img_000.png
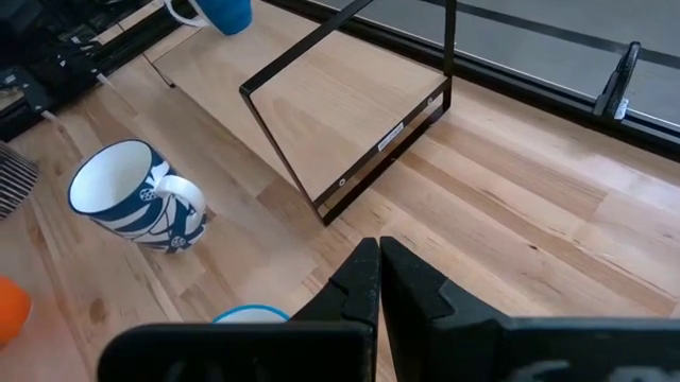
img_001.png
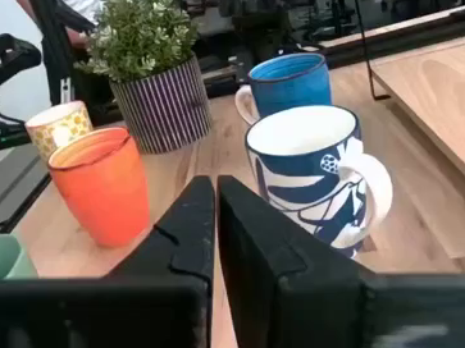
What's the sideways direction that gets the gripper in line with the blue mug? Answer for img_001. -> right
